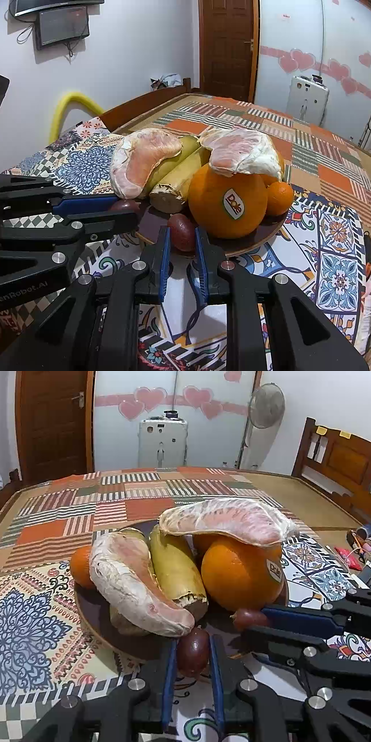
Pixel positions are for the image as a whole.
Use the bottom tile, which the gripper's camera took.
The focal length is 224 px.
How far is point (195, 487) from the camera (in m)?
0.919
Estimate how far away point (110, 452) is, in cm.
159.0
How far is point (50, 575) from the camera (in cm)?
21.0
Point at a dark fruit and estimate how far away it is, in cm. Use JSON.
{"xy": [193, 651], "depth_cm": 11.0}
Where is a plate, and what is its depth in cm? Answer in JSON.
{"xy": [93, 627], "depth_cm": 14.3}
